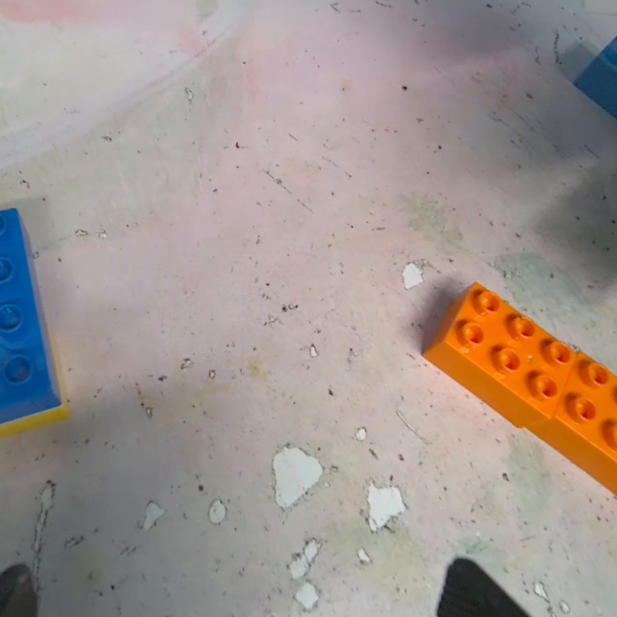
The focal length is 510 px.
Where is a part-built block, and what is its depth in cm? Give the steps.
Position in the image: (492, 348)
Edge pixels: (476, 395), (530, 320)
Size in pixels = √((530 - 476)² + (395 - 320)²) = 92 px
Actual size ≈ 3.5 cm
Depth = focal length · actual size / size in pixels = 510 · 3.5 / 92 = 19.4 cm
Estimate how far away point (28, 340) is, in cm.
16.2
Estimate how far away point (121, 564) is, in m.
0.175
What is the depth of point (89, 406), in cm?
19.3
